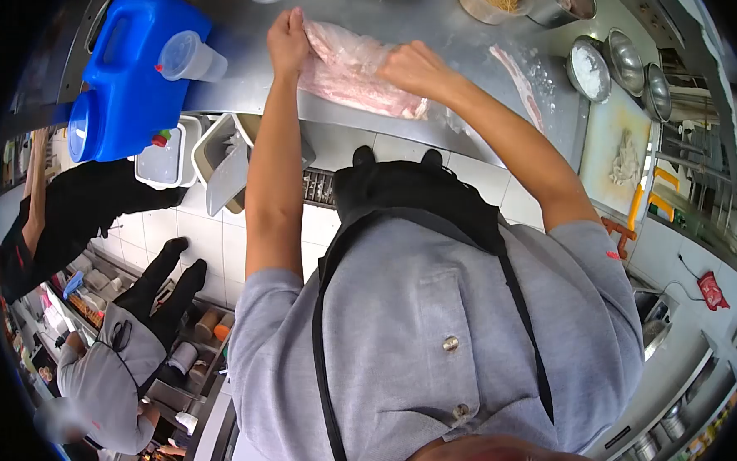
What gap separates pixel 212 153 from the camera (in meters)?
0.770

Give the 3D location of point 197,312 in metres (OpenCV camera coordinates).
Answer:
(-1.145, 0.539, 1.356)

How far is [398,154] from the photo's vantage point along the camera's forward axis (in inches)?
49.32

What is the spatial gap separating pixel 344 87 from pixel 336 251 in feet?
0.941

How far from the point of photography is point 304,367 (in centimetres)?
18.2

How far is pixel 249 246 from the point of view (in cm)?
29.6

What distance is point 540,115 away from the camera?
0.413 metres

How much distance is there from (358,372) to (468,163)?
51.83 inches

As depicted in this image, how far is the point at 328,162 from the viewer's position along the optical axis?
128.6 cm

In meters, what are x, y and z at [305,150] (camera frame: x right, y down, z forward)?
(-0.337, -0.422, 1.277)

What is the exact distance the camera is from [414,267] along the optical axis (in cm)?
23.4

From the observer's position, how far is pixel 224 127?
0.774 metres

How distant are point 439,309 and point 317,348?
4.05 inches

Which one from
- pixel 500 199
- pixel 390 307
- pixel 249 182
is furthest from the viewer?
pixel 500 199

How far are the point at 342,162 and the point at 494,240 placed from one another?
1.141 m

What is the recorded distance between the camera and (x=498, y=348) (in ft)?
0.499

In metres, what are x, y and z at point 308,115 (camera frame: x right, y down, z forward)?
(-0.118, -0.222, 0.452)

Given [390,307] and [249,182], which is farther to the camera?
[249,182]

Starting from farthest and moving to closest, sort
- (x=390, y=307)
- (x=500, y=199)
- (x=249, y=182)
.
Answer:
(x=500, y=199)
(x=249, y=182)
(x=390, y=307)

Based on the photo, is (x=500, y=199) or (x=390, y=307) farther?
(x=500, y=199)

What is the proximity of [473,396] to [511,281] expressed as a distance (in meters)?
0.101

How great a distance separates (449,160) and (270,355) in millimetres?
1295
